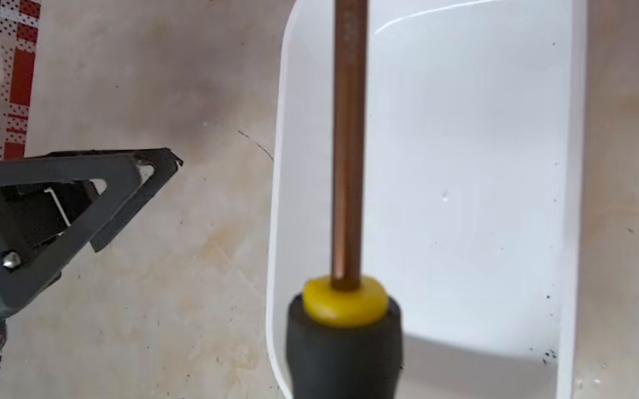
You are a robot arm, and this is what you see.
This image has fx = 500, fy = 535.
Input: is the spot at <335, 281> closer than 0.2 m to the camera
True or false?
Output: true
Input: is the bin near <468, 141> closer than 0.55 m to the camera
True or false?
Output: true
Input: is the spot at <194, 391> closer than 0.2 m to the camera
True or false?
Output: false
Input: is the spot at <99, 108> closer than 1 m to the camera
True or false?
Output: true
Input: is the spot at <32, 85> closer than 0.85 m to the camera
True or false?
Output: true
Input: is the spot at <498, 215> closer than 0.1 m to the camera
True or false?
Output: false
